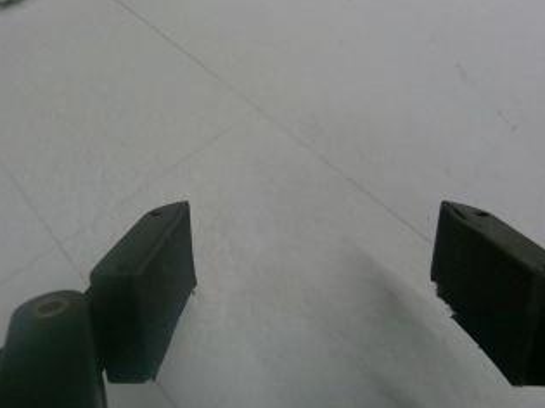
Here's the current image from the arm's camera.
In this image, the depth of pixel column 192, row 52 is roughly 18.6 centimeters.
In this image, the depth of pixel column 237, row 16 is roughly 20.1 centimeters.
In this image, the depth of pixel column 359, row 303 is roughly 12.4 centimeters.
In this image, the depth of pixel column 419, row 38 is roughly 19.3 centimeters.
